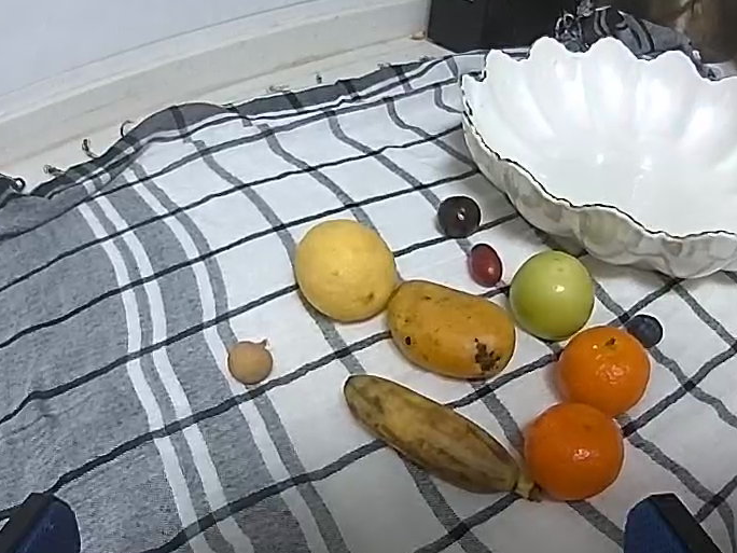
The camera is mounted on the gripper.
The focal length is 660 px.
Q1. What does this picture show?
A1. Assorted fruit is scattered on a checked cloth beside a white scalloped bowl.

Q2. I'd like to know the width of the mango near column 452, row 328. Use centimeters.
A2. 4.5

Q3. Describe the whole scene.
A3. A grey, white and black checked cloth is spread over a surface, with a variety of loose fruit in yellow, orange, green and dark colours lying on it. An empty white bowl with a wavy rim sits at the upper right. Dark gripper tips show in the two bottom corners, and a pale wall or ledge runs behind the cloth.

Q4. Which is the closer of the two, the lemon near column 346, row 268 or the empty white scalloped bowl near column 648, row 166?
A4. lemon

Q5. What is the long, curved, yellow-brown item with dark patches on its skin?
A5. A banana

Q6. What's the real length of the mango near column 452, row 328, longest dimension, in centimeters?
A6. 7.1

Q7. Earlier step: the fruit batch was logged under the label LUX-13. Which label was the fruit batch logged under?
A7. LUX-13

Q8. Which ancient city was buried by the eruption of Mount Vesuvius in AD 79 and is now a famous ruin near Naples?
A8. The city was Pompeii.

